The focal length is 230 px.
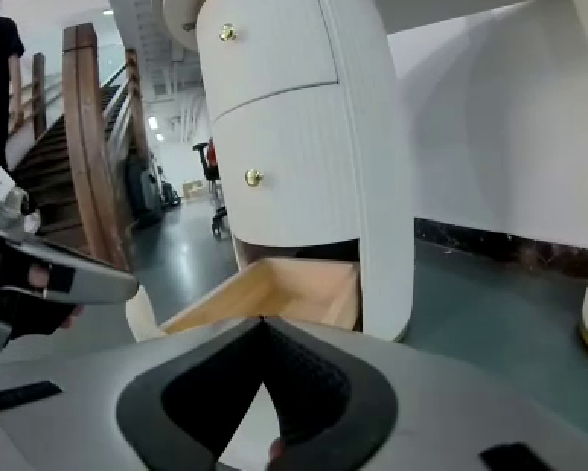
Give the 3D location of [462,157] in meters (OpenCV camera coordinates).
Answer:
(0.580, -0.243, 0.669)

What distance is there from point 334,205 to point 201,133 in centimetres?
423.5

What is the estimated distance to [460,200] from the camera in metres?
0.72

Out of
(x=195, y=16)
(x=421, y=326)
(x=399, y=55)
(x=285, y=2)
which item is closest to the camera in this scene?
(x=285, y=2)

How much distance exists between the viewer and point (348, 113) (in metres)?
0.29

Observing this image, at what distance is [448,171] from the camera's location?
2.400ft

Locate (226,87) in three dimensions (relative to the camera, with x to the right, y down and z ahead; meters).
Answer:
(-0.104, -0.230, 0.301)

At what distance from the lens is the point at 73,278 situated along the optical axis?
0.395ft

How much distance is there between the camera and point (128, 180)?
229.0 cm

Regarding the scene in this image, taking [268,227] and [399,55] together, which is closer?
[268,227]

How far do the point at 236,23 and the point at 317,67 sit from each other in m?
0.14

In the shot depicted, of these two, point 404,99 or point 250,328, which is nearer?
point 250,328

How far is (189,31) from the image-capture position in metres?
0.37

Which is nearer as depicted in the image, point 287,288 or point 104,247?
point 287,288

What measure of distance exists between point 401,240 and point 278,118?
0.948ft

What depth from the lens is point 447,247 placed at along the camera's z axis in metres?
0.78

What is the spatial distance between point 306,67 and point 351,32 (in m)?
0.10

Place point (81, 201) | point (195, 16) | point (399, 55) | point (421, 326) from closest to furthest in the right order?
1. point (195, 16)
2. point (421, 326)
3. point (399, 55)
4. point (81, 201)

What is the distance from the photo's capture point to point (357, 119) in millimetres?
292

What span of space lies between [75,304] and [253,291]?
372 mm

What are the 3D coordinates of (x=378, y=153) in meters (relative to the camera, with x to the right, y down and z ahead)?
(0.128, -0.119, 0.320)

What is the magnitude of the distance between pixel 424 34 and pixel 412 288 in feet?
2.80

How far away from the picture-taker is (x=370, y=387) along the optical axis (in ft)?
0.20
